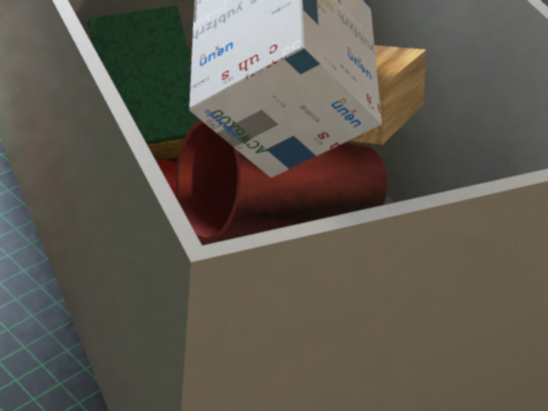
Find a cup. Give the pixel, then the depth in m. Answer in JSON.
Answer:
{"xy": [266, 196], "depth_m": 0.584}

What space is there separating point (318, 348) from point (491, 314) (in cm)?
9.7

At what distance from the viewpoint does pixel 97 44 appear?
728 mm

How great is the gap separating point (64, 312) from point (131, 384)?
141 mm

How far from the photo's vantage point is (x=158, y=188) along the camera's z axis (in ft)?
1.530

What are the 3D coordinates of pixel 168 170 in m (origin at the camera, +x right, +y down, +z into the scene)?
(-0.069, -0.023, 0.719)

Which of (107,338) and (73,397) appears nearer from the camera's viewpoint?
(107,338)

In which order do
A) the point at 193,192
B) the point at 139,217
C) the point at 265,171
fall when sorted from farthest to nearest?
the point at 193,192 → the point at 265,171 → the point at 139,217

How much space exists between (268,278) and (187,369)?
5.6 cm

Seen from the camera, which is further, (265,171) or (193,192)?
(193,192)

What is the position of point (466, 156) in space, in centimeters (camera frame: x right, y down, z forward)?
(12.3, -3.2, 71.1)

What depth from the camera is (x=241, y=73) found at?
20.83 inches

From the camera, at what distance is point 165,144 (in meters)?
0.722

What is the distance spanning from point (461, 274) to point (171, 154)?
0.926 feet

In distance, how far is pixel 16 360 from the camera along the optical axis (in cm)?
67.2

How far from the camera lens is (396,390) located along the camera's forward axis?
55.7 cm

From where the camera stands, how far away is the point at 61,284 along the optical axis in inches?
28.11

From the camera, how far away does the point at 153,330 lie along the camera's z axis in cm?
51.2
